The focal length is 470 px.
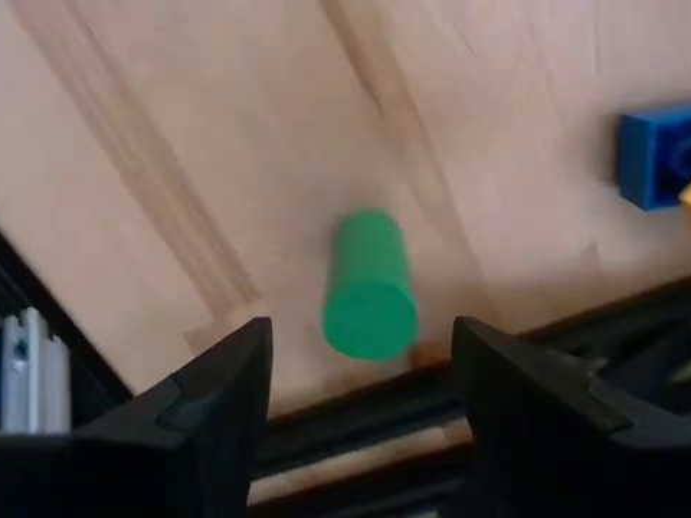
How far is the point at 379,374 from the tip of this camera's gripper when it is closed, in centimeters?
12.7

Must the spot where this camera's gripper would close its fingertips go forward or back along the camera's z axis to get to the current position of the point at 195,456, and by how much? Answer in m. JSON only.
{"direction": "back", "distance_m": 0.054}

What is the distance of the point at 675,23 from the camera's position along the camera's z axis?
6.34 inches

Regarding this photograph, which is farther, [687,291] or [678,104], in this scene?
[687,291]

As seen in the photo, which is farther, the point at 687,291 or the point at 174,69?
the point at 687,291

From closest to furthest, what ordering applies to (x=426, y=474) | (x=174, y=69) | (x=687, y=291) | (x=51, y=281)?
(x=174, y=69) < (x=687, y=291) < (x=51, y=281) < (x=426, y=474)

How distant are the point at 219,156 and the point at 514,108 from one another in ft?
0.376

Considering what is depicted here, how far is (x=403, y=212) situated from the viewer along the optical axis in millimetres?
193

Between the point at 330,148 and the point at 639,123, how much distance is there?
108mm

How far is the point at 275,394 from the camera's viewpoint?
0.782 feet

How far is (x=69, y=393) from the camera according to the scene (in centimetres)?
22.3

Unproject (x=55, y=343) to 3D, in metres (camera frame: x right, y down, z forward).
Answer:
(-0.142, 0.041, 0.221)

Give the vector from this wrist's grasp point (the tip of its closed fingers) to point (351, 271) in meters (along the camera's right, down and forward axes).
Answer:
(-0.005, -0.015, 0.040)

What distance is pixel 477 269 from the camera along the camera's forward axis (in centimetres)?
20.4

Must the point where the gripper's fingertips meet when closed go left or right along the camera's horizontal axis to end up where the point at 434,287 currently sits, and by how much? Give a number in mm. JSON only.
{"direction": "right", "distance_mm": 32}

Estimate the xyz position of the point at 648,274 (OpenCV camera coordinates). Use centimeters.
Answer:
(12.9, 0.6, 20.2)

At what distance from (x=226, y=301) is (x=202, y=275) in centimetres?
1.7

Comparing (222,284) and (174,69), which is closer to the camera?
(174,69)

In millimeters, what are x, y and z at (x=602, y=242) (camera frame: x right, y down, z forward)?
(106, -7, 196)

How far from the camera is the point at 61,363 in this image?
0.721 feet

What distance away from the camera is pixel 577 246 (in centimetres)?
19.8

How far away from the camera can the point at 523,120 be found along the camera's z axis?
176 mm

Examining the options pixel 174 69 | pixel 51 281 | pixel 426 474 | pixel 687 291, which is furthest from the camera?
pixel 426 474

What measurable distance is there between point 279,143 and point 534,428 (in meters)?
0.140

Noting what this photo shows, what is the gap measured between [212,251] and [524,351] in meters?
0.152

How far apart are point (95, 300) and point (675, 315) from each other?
25.1 cm

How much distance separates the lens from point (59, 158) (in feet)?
0.615
